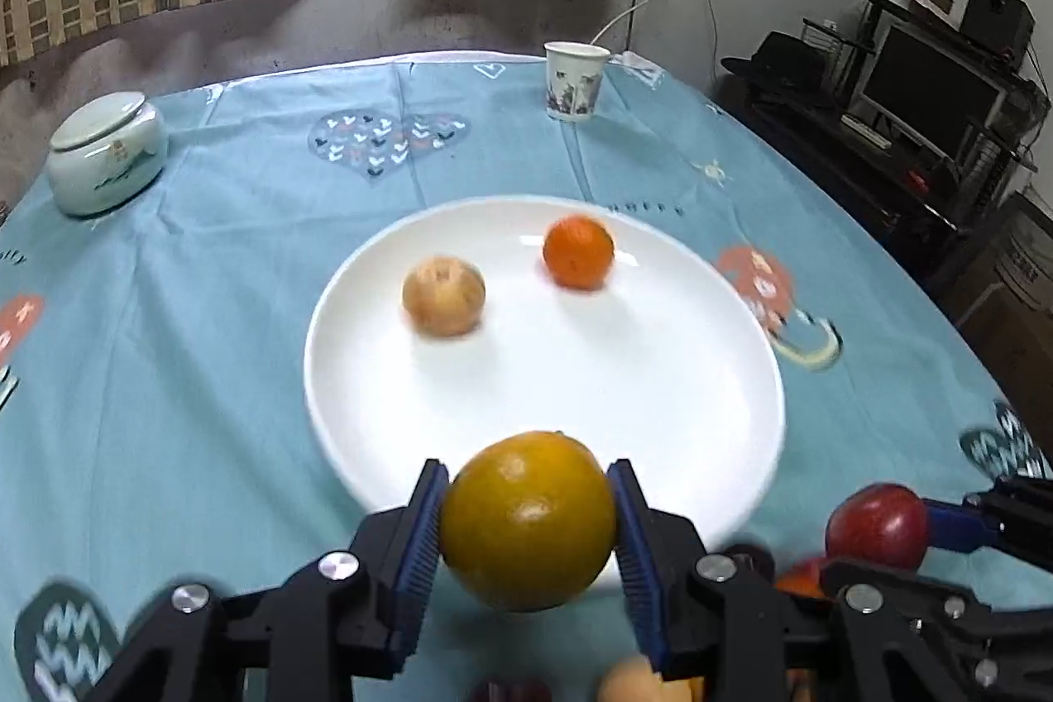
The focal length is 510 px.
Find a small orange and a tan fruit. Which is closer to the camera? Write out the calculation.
Small orange: at (577, 251), depth ≈ 30.3 cm
Tan fruit: at (443, 297), depth ≈ 26.6 cm
Comparison: 26.6 < 30.3
Closer to the camera: tan fruit
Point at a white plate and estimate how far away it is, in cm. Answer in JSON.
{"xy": [691, 396], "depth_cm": 27.9}
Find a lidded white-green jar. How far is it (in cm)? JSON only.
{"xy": [106, 155], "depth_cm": 30.9}
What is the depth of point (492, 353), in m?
0.28
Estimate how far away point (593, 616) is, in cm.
19.6
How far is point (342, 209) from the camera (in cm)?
37.1
